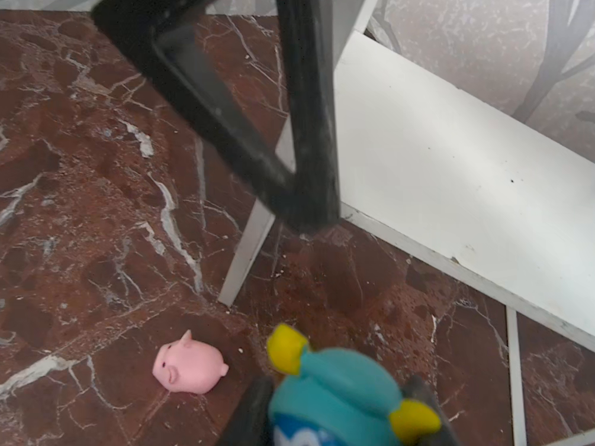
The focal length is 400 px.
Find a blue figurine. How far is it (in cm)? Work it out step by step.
Pixel: (344, 422)
Opposite edges: (272, 421), (439, 418)
Span in pixels = √((439 - 272)² + (421 - 418)²) = 167 px
True span ≈ 3.2 cm
Depth = focal length · true span / span in pixels = 400 · 3.2 / 167 = 7.7 cm
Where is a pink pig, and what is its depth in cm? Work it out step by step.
Pixel: (190, 367)
Opposite edges: (167, 344), (210, 388)
Span in pixels = √((210 - 167)² + (388 - 344)²) = 62 px
True span ≈ 4.2 cm
Depth = focal length · true span / span in pixels = 400 · 4.2 / 62 = 27.1 cm
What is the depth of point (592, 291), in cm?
26.3
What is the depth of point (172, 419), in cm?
27.4
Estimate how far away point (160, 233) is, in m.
0.356
